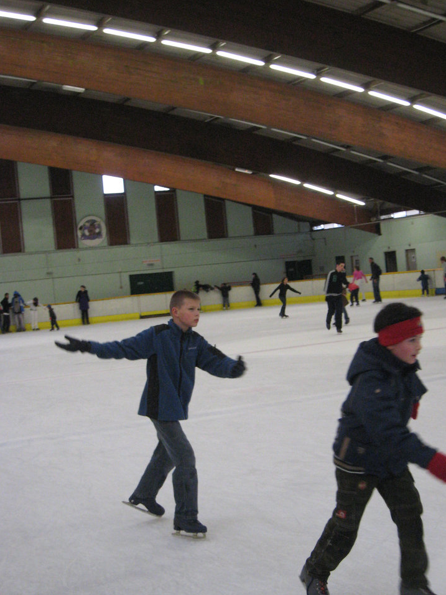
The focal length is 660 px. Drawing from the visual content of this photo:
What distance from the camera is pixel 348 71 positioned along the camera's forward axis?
48.1ft

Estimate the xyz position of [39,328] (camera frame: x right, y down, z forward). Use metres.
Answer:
(-8.09, 1.36, 28.98)

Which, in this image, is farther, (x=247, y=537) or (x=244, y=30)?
(x=244, y=30)

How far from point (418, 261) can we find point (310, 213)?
567cm

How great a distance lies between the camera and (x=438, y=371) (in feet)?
25.4

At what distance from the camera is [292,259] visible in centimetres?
3789

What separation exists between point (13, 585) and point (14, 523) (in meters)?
0.84

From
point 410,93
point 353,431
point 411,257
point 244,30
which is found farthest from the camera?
point 411,257

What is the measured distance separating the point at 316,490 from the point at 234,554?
92 cm

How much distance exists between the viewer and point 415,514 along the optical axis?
2.34 meters

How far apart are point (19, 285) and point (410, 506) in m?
31.7

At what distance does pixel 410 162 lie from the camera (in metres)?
27.8

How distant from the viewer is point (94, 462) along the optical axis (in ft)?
15.9

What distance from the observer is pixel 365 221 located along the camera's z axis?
34.6 meters

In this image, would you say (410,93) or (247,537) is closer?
(247,537)

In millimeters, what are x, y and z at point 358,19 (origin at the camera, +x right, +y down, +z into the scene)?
(2963, -6067, 14412)

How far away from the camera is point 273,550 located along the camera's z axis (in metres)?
3.02

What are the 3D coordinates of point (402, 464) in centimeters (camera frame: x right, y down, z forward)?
(63, 58, 230)

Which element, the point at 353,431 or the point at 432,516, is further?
the point at 432,516

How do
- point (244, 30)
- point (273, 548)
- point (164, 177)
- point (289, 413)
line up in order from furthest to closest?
point (164, 177), point (244, 30), point (289, 413), point (273, 548)

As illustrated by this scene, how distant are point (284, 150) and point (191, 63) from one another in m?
8.78

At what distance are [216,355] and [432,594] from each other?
61.0 inches

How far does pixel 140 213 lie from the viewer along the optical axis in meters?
34.6
